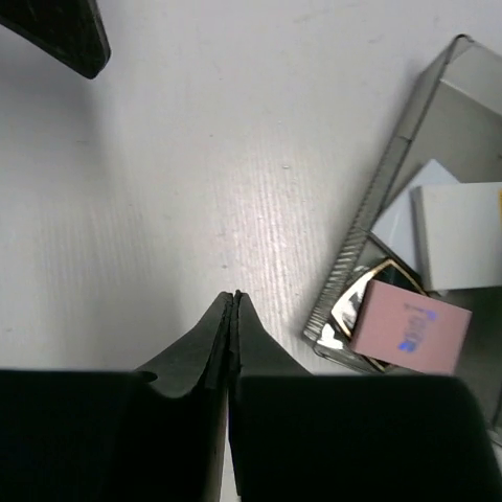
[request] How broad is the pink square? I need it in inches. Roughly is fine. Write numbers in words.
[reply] two inches
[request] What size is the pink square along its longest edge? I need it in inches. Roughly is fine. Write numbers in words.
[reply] three inches
